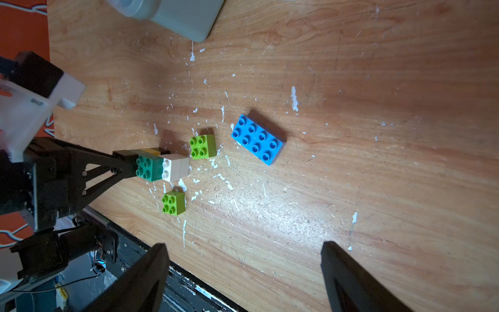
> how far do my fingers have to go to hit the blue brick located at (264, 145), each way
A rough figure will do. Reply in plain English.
The hand-frame displacement from the fingertips to the blue brick located at (264, 145) is 23 millimetres to the right, 0 millimetres up and 129 millimetres forward.
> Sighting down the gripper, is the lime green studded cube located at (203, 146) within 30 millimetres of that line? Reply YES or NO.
NO
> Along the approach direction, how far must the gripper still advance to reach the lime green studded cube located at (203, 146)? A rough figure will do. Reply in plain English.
Looking down the gripper's axis, the fingertips are behind the lime green studded cube located at (203, 146) by 169 millimetres.
